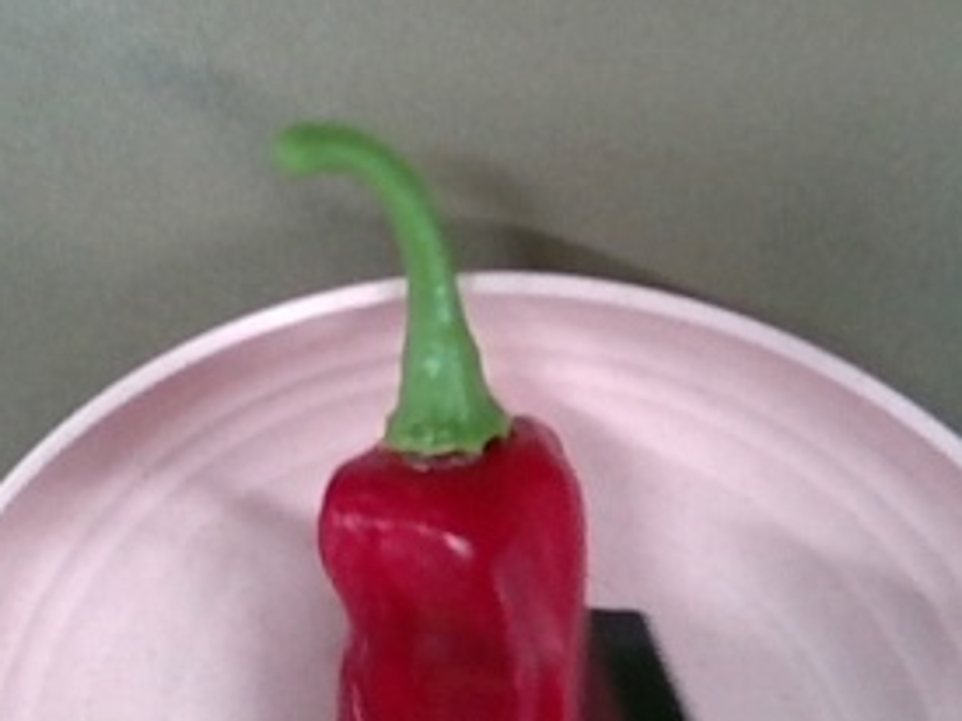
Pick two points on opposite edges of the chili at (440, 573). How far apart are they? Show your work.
True span: about 3.4 cm
Opposite edges: (330, 575), (585, 571)
Apparent span = sqrt((585 - 330)^2 + (575 - 571)^2) = 255 px
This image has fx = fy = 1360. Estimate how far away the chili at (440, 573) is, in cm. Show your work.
Depth = focal length * true span / apparent span = 1360 * 3.4 / 255 = 18.1 cm
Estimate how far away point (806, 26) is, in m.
0.21
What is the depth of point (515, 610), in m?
0.17
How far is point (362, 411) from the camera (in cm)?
20.5
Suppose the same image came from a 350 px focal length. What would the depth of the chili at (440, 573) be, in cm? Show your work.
Depth = focal length * true span / apparent span = 350 * 3.4 / 255 = 4.7 cm
